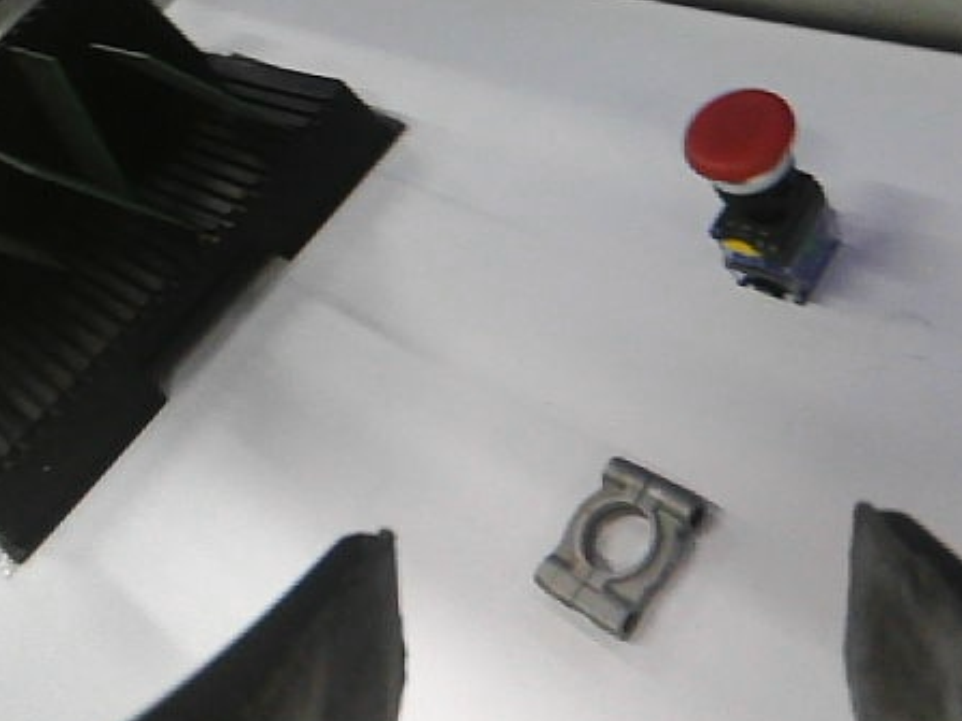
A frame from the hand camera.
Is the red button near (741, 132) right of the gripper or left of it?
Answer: right
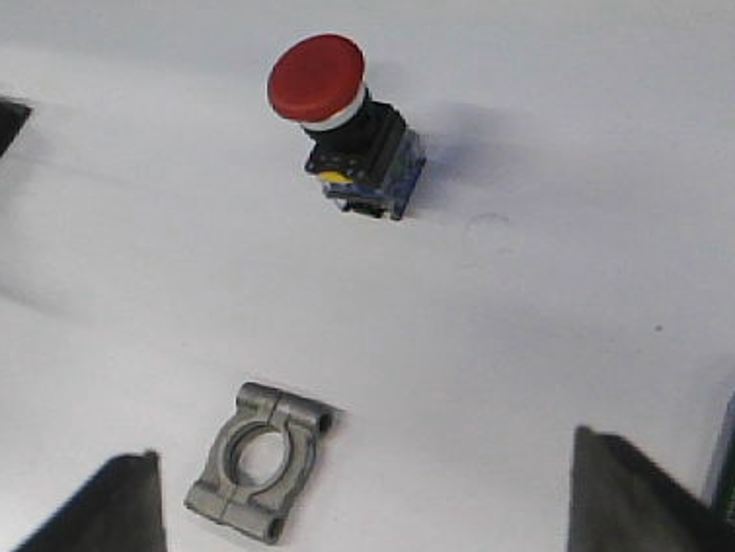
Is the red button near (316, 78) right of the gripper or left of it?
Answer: left
